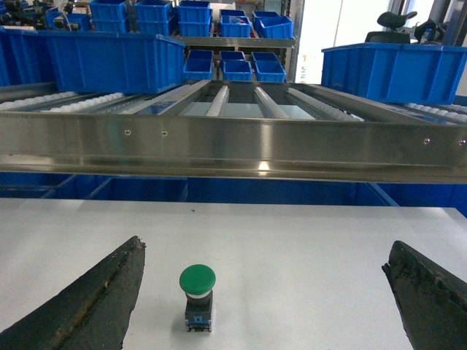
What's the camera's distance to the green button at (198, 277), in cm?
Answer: About 30.5 centimetres
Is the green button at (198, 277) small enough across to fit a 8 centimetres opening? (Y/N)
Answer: Y
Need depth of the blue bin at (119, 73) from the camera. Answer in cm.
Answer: About 88.0 centimetres
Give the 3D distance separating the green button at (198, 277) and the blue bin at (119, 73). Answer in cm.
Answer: About 78.2 centimetres
